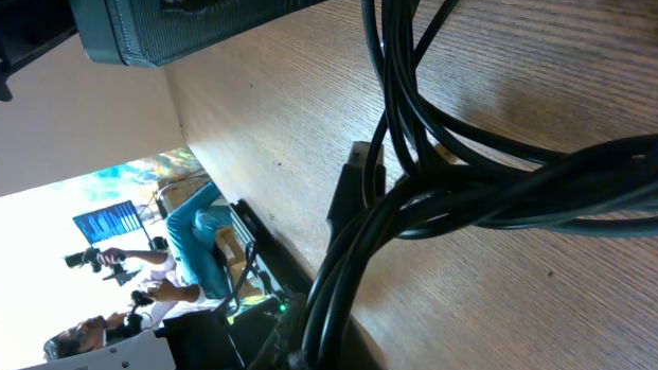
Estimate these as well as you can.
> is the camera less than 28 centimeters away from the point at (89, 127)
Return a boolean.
False
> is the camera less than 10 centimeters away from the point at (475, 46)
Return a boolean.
False
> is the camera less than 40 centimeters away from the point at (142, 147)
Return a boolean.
False
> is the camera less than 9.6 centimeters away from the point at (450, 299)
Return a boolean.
False
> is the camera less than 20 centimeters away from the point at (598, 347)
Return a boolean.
True
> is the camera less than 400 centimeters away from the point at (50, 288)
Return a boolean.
True
